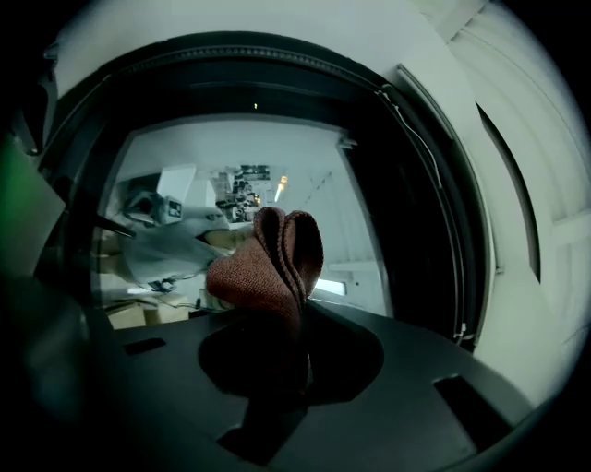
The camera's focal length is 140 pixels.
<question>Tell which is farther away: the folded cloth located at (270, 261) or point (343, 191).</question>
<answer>point (343, 191)</answer>
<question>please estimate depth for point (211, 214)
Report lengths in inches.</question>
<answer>27.1 in</answer>
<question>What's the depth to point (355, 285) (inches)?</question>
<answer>75.0 in</answer>
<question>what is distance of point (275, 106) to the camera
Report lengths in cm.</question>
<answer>31.4 cm</answer>
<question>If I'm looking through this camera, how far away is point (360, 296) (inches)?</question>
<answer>70.7 in</answer>
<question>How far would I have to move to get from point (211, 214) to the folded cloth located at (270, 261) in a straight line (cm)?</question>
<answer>75.8 cm</answer>
